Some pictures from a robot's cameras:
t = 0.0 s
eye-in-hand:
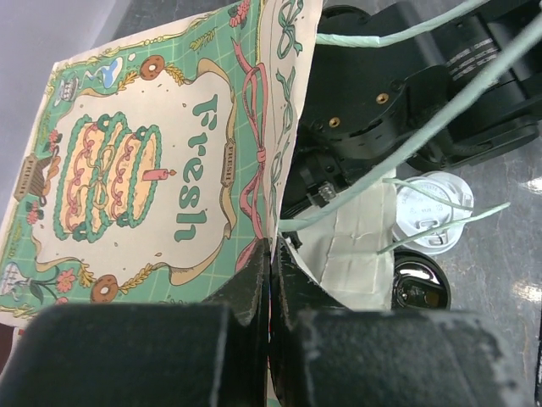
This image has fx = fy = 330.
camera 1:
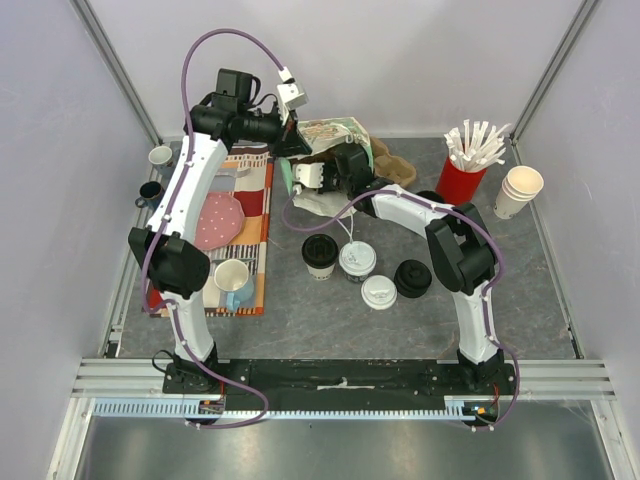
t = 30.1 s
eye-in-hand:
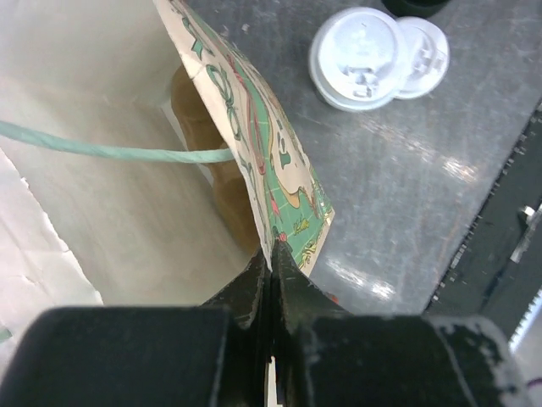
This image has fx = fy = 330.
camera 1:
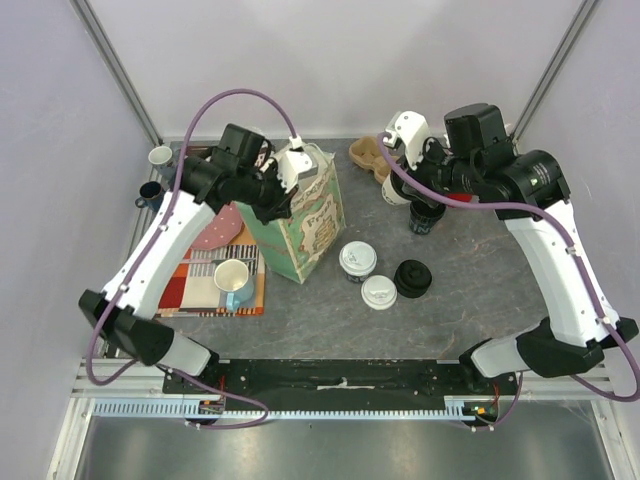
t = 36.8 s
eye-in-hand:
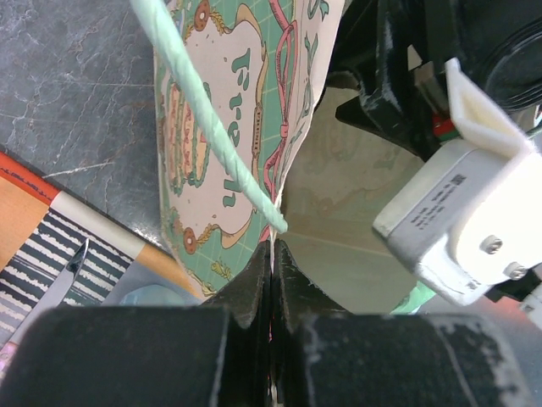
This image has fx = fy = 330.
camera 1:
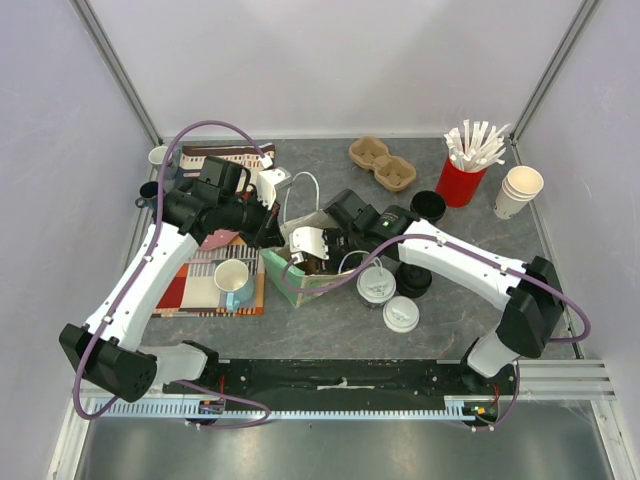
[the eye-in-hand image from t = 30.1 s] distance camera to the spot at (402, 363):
3.0 cm
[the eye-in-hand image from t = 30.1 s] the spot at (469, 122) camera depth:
39.6 cm
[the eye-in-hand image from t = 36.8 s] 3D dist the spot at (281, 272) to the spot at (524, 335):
61.2 cm
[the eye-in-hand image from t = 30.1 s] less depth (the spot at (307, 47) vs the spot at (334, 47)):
the spot at (334, 47)
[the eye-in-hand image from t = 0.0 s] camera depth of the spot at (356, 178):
21.6 cm
